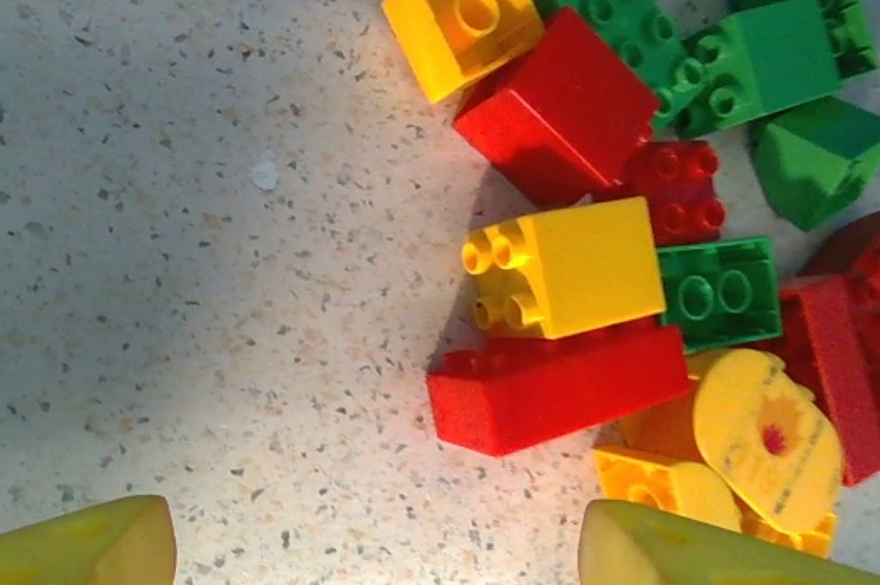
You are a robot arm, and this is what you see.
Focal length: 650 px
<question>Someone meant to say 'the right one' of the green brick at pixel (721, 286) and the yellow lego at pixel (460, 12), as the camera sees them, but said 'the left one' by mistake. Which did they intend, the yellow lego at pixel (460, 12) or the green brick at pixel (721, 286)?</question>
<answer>The green brick.</answer>
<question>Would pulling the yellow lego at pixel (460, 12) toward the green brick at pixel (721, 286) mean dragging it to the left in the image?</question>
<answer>No.</answer>
